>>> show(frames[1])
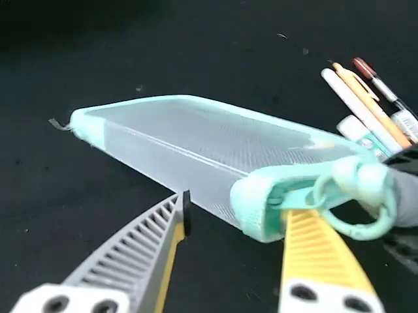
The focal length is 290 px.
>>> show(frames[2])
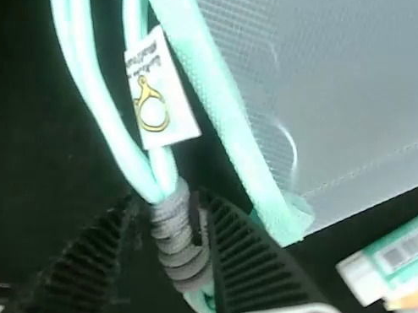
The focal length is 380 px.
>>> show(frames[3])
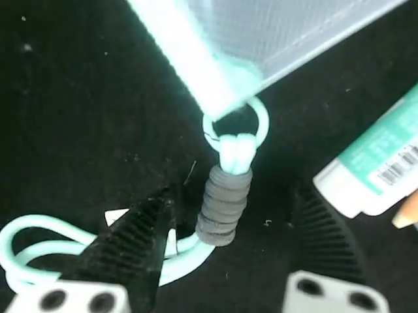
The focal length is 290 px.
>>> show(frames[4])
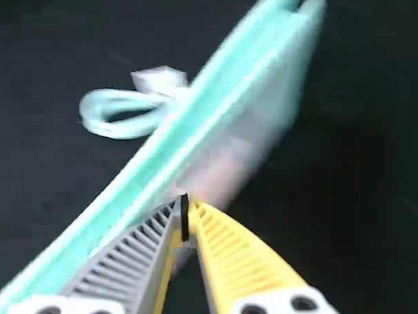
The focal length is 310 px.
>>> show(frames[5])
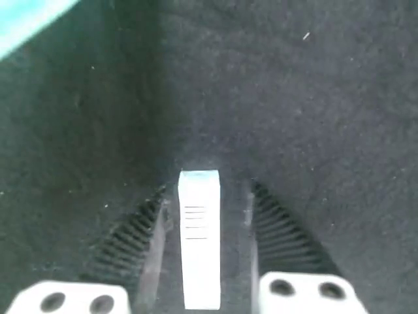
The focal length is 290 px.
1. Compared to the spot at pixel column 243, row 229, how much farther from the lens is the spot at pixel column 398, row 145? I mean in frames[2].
Estimated 0.05 metres.
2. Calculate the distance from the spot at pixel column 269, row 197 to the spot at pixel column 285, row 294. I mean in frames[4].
0.16 metres
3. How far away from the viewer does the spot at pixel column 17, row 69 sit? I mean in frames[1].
About 0.32 metres.
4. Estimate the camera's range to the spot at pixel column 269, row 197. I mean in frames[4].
The depth is 0.23 metres.
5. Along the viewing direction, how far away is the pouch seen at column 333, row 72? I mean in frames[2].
It's about 0.15 metres away.
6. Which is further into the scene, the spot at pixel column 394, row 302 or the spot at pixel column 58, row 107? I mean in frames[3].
The more distant is the spot at pixel column 394, row 302.
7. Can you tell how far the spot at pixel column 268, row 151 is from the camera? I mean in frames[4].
0.25 metres from the camera.
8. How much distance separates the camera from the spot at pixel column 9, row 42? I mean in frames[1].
It's roughly 0.34 metres from the lens.
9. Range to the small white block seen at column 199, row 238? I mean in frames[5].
0.12 metres, roughly.
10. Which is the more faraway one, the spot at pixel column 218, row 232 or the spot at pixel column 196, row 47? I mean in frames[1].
It would be the spot at pixel column 196, row 47.
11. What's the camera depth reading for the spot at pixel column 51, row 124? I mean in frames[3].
0.12 metres, roughly.
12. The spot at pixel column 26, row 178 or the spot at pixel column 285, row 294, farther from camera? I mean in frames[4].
The spot at pixel column 26, row 178 is further.
